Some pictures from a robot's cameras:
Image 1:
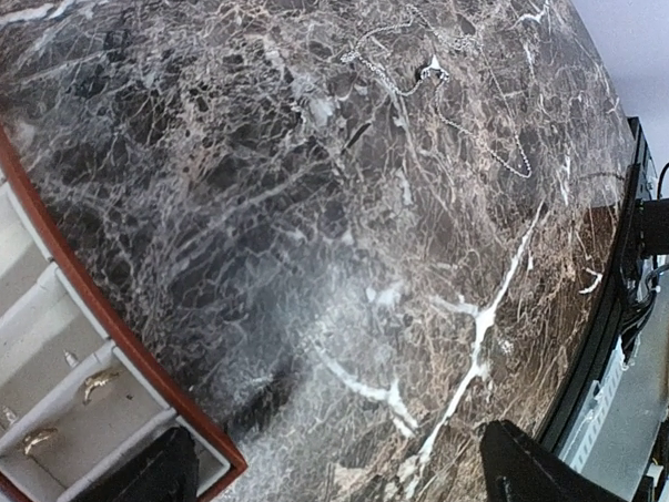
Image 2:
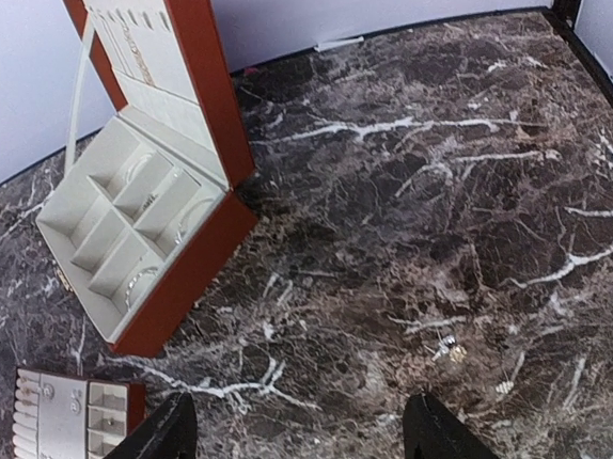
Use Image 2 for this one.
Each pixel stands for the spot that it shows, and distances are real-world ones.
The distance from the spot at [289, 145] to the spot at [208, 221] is 12.9 centimetres.
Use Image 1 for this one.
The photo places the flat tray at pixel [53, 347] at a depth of 9.1 centimetres.
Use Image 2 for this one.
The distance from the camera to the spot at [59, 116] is 47.8 centimetres.
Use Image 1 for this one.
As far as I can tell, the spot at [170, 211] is 11.3 centimetres from the camera.
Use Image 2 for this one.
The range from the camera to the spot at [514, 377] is 22.8 centimetres.
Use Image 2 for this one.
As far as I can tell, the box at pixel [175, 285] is 29.4 centimetres from the camera.
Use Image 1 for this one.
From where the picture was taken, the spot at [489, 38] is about 21.2 centimetres away.
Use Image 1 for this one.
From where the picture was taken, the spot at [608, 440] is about 30.2 centimetres away.
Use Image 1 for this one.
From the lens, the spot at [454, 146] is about 18.2 centimetres away.
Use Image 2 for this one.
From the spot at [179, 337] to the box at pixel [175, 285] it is 5.9 centimetres.
